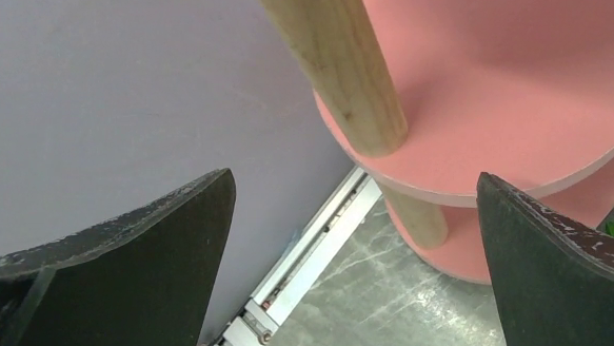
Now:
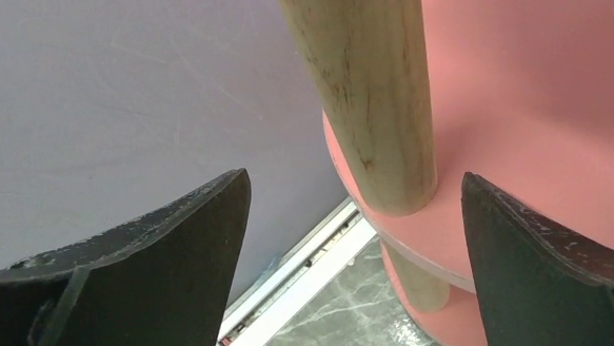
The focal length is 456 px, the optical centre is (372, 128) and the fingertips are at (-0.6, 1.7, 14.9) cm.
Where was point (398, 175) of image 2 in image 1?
[373, 122]
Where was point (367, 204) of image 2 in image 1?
[355, 151]
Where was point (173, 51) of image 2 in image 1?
[185, 60]
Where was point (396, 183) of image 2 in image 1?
[373, 128]
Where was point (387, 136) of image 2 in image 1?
[356, 92]
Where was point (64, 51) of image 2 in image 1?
[102, 73]
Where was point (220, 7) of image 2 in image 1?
[218, 18]
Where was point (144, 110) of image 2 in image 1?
[169, 112]
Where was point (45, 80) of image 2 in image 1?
[91, 99]
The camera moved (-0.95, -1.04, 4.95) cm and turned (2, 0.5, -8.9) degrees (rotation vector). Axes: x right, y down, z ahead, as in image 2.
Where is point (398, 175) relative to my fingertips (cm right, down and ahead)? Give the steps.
Same point in image 1: (373, 122)
Lens distortion: small
Corrected for the turn = (373, 122) rotated by (-2, -0.5, 8.9) degrees = (369, 138)
Disparity in y = 138 − 175 = -37 px
Pixels from centre = 138 − 128 = 10 px
Depth = (focal length × move down − pixels from centre × move ahead) / disparity = (456 × (-1.04) − 10 × 4.95) / (-37) = (-474.24 − 49.5) / (-37) = -523.74 / (-37) = 14.2 cm
Right of the camera = (x − centre x) × depth / focal length = (398 − 372) × 14.2 / 456 = 0.8 cm
Down from the camera = (y − centre y) × depth / focal length = (175 − 128) × 14.2 / 456 = 1.5 cm
From the fingertips = (right, down, depth) − fingertips = (0.8, 1.5, 14.2) − (-0.6, 1.7, 14.9) = (1.4, -0.2, -0.7) cm
Would closing now pinch that exact spot? yes
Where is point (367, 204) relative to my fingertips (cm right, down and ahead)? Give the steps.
Same point in image 1: (355, 151)
Lens distortion: small
Corrected for the turn = (355, 151) rotated by (-2, -0.5, 8.9) degrees = (346, 164)
Disparity in y = 164 − 204 = -40 px
Pixels from centre = 164 − 128 = 36 px
Depth = (focal length × move down − pixels from centre × move ahead) / disparity = (456 × (-1.04) − 36 × 4.95) / (-40) = (-474.24 − 178.2) / (-40) = -652.44 / (-40) = 16.3 cm
Right of the camera = (x − centre x) × depth / focal length = (367 − 372) × 16.3 / 456 = -0.2 cm
Down from the camera = (y − centre y) × depth / focal length = (204 − 128) × 16.3 / 456 = 2.7 cm
From the fingertips = (right, down, depth) − fingertips = (-0.2, 2.7, 16.3) − (-0.6, 1.7, 14.9) = (0.4, 1.0, 1.4) cm
Would closing now pinch that exact spot? maybe
